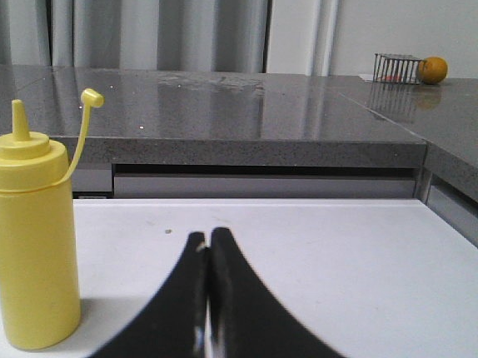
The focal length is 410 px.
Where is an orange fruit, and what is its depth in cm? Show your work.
Pixel: (433, 69)
Edge pixels: (433, 57), (433, 84)
Apparent size = 84 − 57 = 27 px
Real size ≈ 6.9 cm
Depth = focal length × real size / apparent size = 410 × 6.9 / 27 = 104.8 cm
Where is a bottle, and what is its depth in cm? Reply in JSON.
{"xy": [28, 241], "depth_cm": 30.0}
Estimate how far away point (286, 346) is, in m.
0.06
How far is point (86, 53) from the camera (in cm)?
111.0
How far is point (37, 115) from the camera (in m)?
0.66
